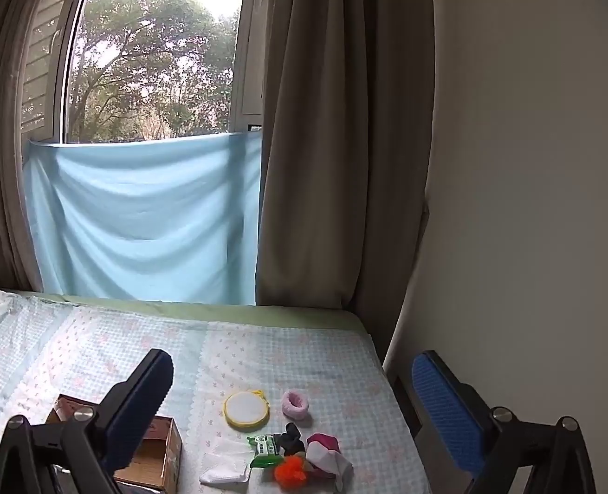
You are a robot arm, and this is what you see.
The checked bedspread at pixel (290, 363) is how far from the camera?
769 mm
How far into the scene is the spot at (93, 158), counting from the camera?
947 mm
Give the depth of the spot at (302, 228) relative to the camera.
940 mm
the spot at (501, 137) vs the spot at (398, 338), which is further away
The spot at (398, 338)
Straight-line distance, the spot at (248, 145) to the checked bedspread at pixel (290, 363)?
800 mm
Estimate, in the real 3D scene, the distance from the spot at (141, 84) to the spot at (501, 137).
1279 mm
